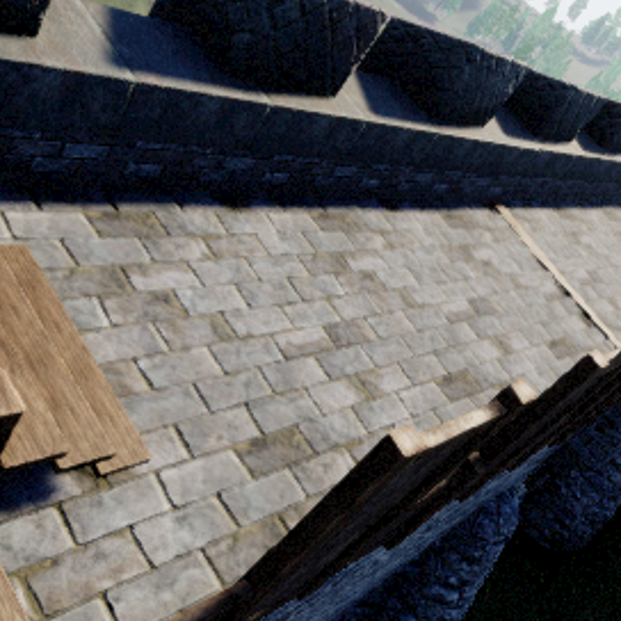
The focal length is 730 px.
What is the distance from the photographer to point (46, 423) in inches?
157

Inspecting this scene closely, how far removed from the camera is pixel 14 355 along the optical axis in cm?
418

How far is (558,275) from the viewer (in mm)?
10384

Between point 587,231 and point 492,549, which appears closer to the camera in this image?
point 492,549

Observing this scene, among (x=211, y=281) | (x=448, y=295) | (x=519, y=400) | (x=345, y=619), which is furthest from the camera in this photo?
(x=345, y=619)

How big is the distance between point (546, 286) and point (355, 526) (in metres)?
7.07

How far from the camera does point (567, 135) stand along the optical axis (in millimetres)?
11455

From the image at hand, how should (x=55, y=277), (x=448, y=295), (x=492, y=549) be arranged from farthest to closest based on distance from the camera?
(x=492, y=549)
(x=448, y=295)
(x=55, y=277)

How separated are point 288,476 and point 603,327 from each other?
6.63 m

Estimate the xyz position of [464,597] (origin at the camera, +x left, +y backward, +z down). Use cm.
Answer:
(-253, -1140, 465)

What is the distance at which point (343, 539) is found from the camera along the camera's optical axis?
158 inches

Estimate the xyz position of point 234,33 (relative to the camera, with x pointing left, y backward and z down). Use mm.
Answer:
(586, -6363, -2297)

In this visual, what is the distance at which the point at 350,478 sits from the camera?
298cm

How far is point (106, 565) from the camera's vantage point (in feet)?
13.4

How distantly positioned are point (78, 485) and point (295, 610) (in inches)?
107

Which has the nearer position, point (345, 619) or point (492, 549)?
point (492, 549)

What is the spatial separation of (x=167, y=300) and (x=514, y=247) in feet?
20.0

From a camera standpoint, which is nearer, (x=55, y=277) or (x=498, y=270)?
(x=55, y=277)

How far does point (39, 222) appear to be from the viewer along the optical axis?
5642 mm

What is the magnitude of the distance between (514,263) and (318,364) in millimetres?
4759

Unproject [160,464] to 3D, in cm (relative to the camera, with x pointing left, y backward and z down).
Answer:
(90, -471, 97)

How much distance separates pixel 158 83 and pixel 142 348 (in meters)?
1.99

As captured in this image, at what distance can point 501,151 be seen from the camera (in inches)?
384
